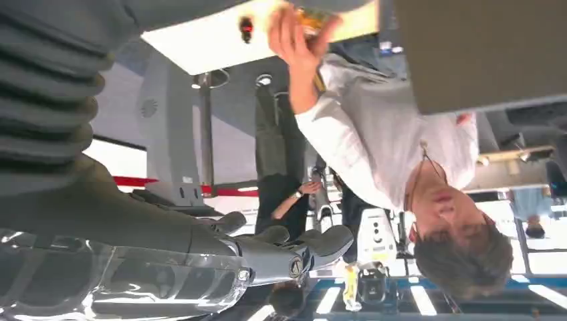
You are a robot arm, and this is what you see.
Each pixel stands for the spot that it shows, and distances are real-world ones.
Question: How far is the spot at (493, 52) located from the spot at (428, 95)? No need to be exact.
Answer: about 7 cm

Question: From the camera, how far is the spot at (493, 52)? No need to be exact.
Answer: about 26 cm

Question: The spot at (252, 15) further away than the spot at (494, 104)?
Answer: yes

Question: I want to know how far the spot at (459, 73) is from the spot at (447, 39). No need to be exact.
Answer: about 4 cm

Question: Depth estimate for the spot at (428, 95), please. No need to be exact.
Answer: about 26 cm

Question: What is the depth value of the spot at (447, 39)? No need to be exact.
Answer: about 27 cm

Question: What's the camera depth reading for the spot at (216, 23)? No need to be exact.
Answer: about 50 cm

